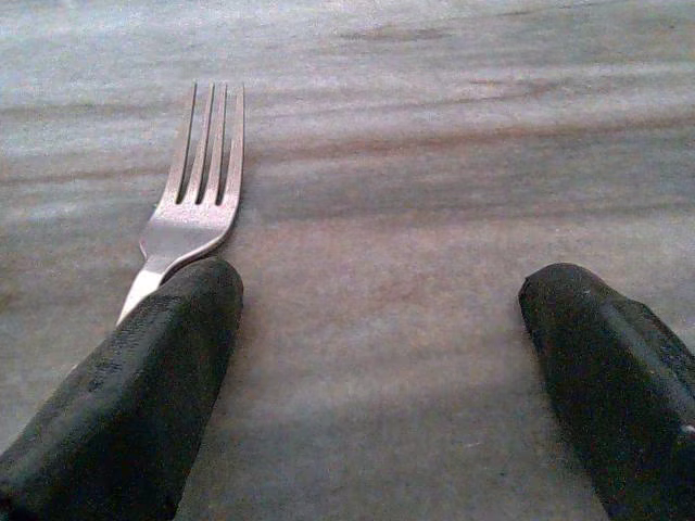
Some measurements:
Point (x=340, y=17) is it farther from camera than point (x=686, y=459)?
Options: No | Yes
Yes

Point (x=412, y=61) is it farther from camera than point (x=404, y=290)?
Options: No | Yes
Yes

Point (x=265, y=478) is it farther from camera than point (x=234, y=116)?
Options: Yes | No
No

How much distance separates the camera from point (x=401, y=481)?
Options: 4.6 centimetres | 7.3 centimetres | 2.9 centimetres
7.3 centimetres

Taking depth into account, what's the distance between point (x=401, y=481) and point (x=340, y=17)?
Options: 17.4 centimetres | 7.6 centimetres | 11.5 centimetres
17.4 centimetres

